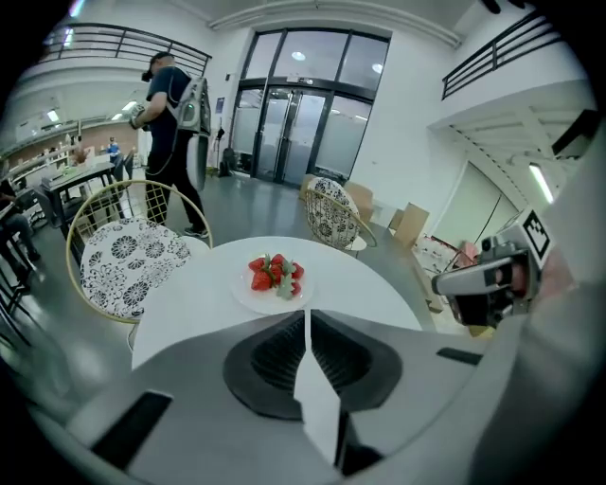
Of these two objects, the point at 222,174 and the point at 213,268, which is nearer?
the point at 213,268

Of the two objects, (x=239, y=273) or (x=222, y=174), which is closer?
(x=239, y=273)

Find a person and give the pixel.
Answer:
(174, 103)

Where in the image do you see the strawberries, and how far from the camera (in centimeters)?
(276, 274), 24.1 centimeters

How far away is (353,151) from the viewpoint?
2835 mm

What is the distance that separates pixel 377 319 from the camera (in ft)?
0.773

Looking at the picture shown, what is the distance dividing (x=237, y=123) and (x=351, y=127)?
3123mm

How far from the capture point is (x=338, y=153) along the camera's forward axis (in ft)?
9.723

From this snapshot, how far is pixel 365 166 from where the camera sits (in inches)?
107.72

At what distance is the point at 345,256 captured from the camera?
1.274 feet

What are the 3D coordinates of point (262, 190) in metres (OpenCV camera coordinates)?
(-0.973, -1.208, 3.187)

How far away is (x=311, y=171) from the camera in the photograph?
3344 millimetres

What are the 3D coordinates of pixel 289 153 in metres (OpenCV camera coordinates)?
(-0.376, -2.236, 3.274)

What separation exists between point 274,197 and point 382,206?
7.878 ft

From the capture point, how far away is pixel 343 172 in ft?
10.258

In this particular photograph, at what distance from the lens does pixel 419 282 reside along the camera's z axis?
5.717ft

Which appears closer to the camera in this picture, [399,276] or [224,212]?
[399,276]

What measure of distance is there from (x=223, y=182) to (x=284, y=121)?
2.122 metres

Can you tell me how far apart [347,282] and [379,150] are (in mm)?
3319
